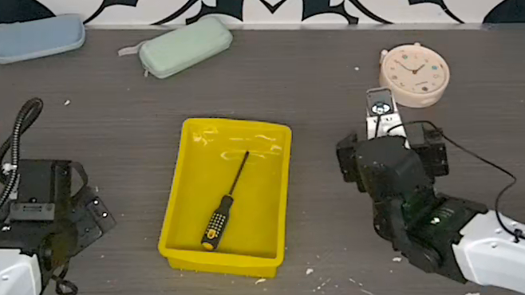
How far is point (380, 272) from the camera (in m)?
0.910
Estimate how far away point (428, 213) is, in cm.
68.6
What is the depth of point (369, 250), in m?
0.932
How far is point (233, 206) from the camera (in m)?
0.974
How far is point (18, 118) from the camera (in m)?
0.699
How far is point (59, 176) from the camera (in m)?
0.707
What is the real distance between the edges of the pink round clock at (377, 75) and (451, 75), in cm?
14.0
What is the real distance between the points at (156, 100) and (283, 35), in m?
0.296
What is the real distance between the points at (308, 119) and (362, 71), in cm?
15.8
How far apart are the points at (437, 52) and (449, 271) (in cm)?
59.4
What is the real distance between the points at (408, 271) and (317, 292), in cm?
14.0
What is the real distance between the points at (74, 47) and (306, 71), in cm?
45.8
